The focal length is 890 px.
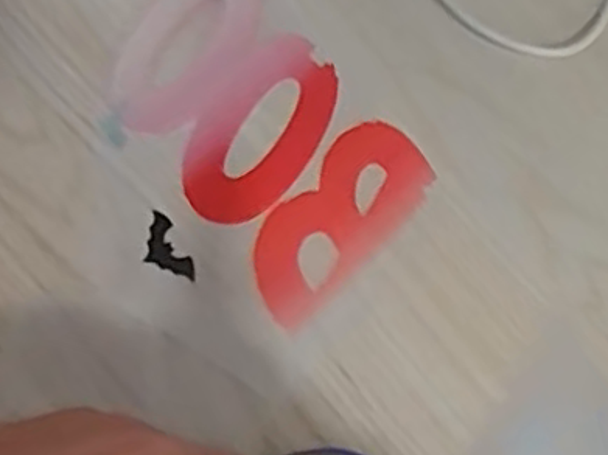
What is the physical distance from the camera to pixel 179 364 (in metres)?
0.311

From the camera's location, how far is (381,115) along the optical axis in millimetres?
347

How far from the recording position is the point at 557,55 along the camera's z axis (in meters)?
0.349

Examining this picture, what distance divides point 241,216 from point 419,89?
88 millimetres

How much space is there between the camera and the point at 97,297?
1.054 feet

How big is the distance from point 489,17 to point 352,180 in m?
0.091

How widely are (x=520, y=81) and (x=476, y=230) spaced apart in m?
0.067

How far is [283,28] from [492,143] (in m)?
0.097

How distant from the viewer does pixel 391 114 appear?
348 mm

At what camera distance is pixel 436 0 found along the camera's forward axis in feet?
1.199

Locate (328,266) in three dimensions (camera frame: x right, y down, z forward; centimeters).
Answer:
(0.9, 1.4, 32.3)

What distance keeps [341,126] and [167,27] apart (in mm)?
82

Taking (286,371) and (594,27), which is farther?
(594,27)

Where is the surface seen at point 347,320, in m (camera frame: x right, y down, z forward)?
(0.015, 0.033, 0.313)

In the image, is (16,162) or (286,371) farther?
(16,162)

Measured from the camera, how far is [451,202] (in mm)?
328

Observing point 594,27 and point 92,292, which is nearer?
point 92,292

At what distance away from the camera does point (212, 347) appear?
312mm

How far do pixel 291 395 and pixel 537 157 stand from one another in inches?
5.00

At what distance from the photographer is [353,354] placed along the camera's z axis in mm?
309

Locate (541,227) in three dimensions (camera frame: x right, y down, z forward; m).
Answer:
(0.087, 0.000, 0.320)
